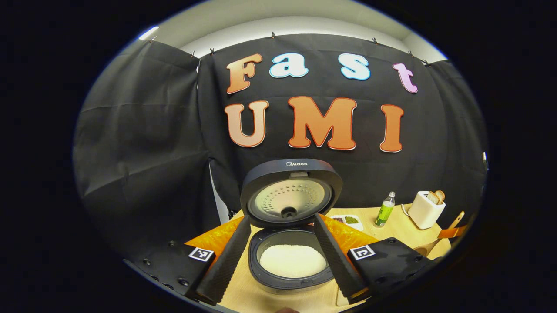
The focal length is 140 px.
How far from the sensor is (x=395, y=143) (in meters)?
0.547

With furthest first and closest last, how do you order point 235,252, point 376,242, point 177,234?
1. point 177,234
2. point 235,252
3. point 376,242

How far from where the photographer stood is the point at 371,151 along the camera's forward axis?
611mm

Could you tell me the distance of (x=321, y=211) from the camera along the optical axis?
34.9cm

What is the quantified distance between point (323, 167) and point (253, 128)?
683mm

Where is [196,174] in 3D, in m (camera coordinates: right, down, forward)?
(-0.600, 0.129, 0.876)

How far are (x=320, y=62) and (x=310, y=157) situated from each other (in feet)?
2.118

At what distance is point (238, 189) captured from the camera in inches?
43.29

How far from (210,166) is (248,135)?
0.464 metres

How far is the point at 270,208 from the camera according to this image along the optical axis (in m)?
0.333

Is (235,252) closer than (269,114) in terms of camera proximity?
Yes

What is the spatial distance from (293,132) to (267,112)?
205 mm

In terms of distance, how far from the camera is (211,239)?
8.6cm

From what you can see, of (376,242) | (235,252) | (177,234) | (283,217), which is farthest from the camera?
(177,234)

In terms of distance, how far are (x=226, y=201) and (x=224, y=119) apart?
0.788m

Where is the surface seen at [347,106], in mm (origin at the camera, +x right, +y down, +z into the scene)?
(347, -300, 603)

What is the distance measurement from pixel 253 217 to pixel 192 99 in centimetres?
104.8

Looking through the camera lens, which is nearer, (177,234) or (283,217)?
(283,217)

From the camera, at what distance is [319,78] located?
63.2 centimetres

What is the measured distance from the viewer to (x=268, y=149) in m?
0.820

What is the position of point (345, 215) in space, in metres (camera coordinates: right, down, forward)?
(0.350, 0.343, 0.616)

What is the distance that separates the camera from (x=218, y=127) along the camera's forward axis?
967mm
